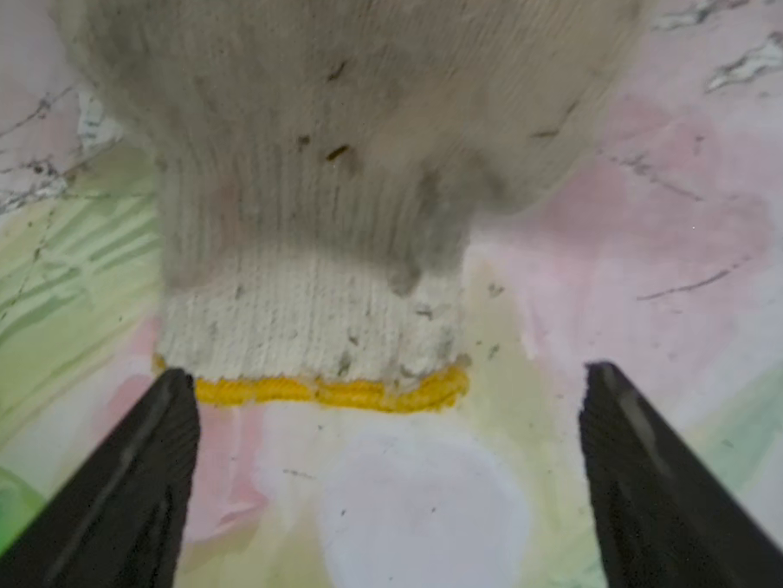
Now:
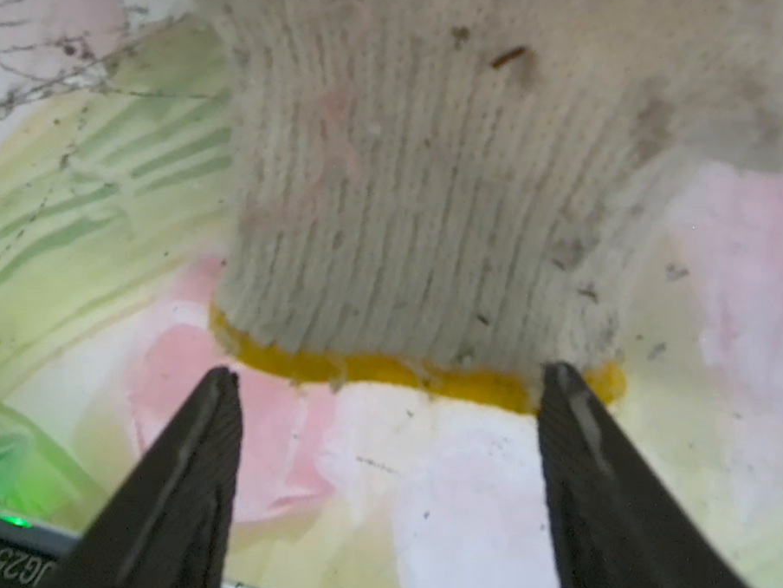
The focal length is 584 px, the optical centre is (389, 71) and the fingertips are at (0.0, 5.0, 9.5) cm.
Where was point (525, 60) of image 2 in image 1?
[349, 153]
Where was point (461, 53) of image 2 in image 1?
[305, 153]
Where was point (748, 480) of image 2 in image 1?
[577, 448]
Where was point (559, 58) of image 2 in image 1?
[370, 150]
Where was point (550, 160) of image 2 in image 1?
[373, 219]
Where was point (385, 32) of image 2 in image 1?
[255, 143]
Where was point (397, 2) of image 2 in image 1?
[260, 123]
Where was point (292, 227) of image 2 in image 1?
[205, 286]
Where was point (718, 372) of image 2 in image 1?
[539, 363]
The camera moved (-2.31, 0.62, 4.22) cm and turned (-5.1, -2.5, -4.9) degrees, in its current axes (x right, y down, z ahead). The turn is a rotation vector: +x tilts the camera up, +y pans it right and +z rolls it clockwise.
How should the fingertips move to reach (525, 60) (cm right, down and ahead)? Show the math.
Same point in image 1: (349, 153)
Lens distortion: small
Without the rotation = (349, 153) rotated by (5.1, 2.5, 4.9) degrees = (370, 98)
Disparity in x = 370 - 525 = -155 px
Pixels from centre = 370 - 389 = -19 px
Depth = (focal length * move right - pixels from centre * move ahead) / disparity = (584 * (-2.31) - (-19) * 4.22) / (-155) = (-1349.04 - (-80.18)) / (-155) = -1268.86 / (-155) = 8.2 cm
Right of the camera = (x - centre x) * depth / focal length = (525 - 389) * 8.2 / 584 = 1.9 cm
Down from the camera = (y - centre y) * depth / focal length = (60 - 71) * 8.2 / 584 = -0.2 cm
From the fingertips = (right, down, depth) - fingertips = (1.9, -0.2, 8.2) - (0.0, 5.0, 9.5) = (1.9, -5.2, -1.3) cm
Between the fingers? no
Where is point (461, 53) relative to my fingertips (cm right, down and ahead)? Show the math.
Same point in image 1: (305, 153)
Lens distortion: small
Without the rotation = (305, 153) rotated by (5.1, 2.5, 4.9) degrees = (327, 94)
Disparity in x = 327 - 461 = -134 px
Pixels from centre = 327 - 389 = -62 px
Depth = (focal length * move right - pixels from centre * move ahead) / disparity = (584 * (-2.31) - (-62) * 4.22) / (-134) = (-1349.04 - (-261.64)) / (-134) = -1087.4 / (-134) = 8.1 cm
Right of the camera = (x - centre x) * depth / focal length = (461 - 389) * 8.1 / 584 = 1.0 cm
Down from the camera = (y - centre y) * depth / focal length = (53 - 71) * 8.1 / 584 = -0.2 cm
From the fingertips = (right, down, depth) - fingertips = (1.0, -0.2, 8.1) - (0.0, 5.0, 9.5) = (1.0, -5.2, -1.4) cm
Between the fingers? no
